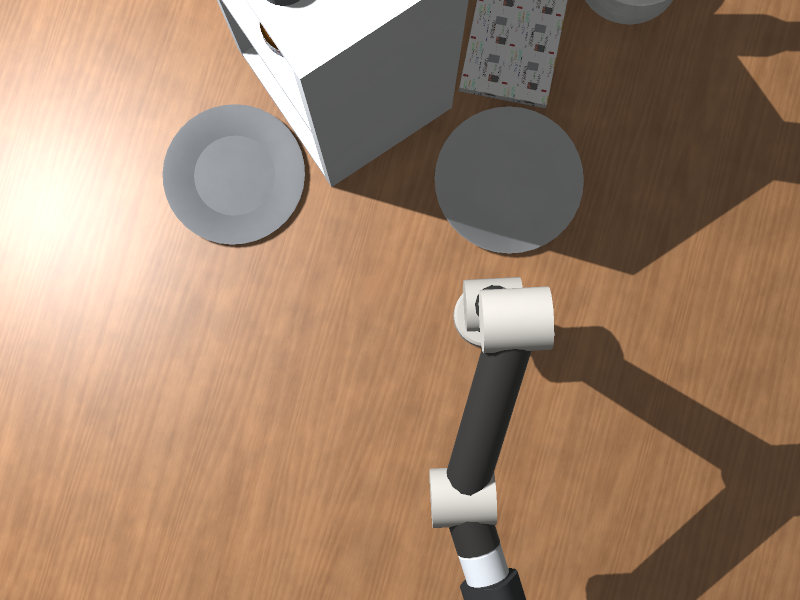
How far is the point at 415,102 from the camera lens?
5.886 feet

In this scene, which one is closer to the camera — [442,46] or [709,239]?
[442,46]

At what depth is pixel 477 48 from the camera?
1.970 metres

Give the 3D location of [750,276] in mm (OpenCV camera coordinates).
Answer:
(550, -37, 1953)

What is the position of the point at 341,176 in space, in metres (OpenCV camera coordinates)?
(-0.091, -0.192, 1.941)

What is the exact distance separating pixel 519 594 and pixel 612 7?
0.923 m

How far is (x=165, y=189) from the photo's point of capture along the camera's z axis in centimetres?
195.3

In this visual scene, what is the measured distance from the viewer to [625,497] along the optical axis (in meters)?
1.918

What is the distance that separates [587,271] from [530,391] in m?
0.209

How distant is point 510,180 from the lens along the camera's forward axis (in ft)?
6.448

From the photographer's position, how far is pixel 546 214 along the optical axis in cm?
195.5

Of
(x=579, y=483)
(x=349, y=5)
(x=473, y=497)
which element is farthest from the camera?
(x=579, y=483)

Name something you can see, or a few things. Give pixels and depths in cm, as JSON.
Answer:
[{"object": "plate", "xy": [233, 174], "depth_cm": 196.7}]

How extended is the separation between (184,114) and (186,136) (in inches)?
1.63

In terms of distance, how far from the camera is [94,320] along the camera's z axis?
6.390ft

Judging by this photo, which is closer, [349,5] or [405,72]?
[349,5]

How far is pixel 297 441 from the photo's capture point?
192.8 centimetres

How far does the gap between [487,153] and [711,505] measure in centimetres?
64.8
